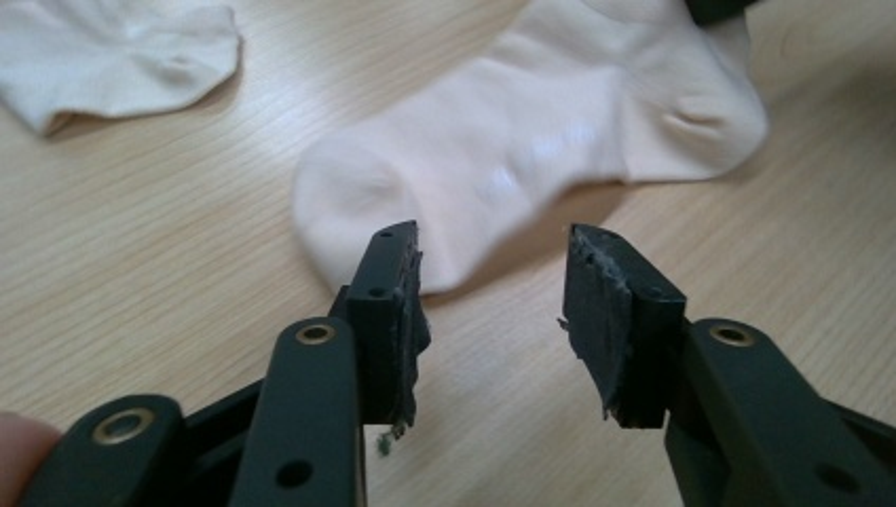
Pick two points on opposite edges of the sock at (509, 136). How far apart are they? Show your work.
Actual span ≈ 18.4 cm
Edges: (296, 228), (747, 35)
Span in pixels = sqrt((747 - 296)^2 + (228 - 35)^2) = 491 px
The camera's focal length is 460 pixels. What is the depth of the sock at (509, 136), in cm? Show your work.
Depth = focal length * actual span / span in pixels = 460 * 18.4 / 491 = 17.2 cm
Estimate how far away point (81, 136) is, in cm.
19.1
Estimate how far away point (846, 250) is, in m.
0.146
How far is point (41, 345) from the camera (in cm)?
13.6
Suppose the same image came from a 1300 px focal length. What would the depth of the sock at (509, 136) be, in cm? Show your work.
Depth = focal length * actual span / span in pixels = 1300 * 18.4 / 491 = 48.7 cm
